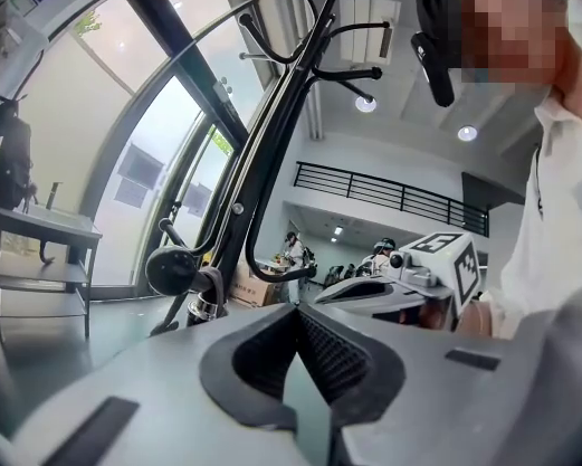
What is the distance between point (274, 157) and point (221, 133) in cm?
247.7

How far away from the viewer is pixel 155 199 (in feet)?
4.906

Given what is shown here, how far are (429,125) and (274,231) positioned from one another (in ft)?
19.013

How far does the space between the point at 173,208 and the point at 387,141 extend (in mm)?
5476

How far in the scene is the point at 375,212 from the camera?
4.007 m

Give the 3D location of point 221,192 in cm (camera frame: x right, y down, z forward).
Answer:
(-105.2, -59.8, 240.4)

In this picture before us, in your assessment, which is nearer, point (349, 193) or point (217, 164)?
point (217, 164)

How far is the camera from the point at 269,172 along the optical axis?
0.202 m

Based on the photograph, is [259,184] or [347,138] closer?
[259,184]

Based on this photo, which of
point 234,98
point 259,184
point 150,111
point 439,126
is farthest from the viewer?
point 439,126

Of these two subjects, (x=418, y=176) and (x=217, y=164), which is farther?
(x=418, y=176)

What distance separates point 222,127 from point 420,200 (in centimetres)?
489.5

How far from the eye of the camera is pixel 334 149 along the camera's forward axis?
14.747ft

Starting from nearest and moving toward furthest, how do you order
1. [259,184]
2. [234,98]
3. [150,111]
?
[259,184], [150,111], [234,98]

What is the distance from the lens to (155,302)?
1.593 metres

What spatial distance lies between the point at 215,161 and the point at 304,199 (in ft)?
8.769

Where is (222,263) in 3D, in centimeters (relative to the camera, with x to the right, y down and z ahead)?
(-7.4, 3.3, 17.6)

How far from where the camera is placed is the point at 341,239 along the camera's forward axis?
7.102 m

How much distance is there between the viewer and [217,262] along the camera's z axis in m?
0.174

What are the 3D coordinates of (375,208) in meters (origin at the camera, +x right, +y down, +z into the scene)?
(2.183, -0.609, 4.020)

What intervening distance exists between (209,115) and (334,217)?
4.097m

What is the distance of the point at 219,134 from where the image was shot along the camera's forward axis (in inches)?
80.69

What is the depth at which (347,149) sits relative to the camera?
441.5cm
